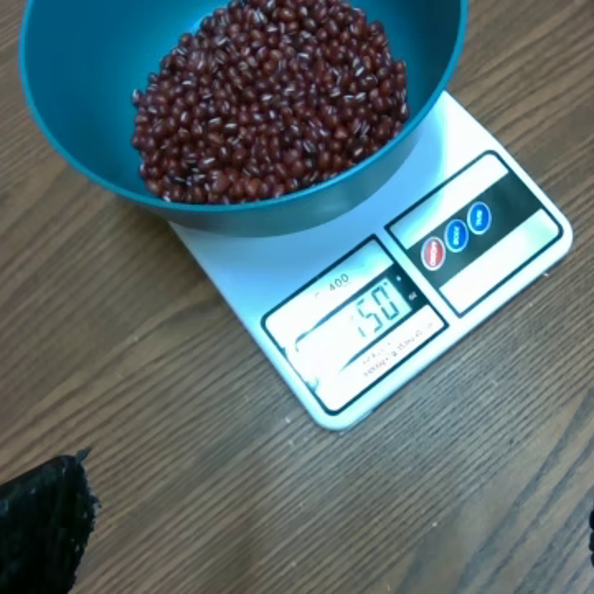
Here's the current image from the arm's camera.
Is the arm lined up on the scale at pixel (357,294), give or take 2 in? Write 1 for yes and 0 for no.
1
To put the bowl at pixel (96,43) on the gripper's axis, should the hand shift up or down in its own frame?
up
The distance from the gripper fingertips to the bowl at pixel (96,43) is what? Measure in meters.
0.229 m
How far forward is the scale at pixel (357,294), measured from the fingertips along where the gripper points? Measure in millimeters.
152 mm
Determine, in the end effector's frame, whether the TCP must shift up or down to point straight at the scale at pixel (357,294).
down
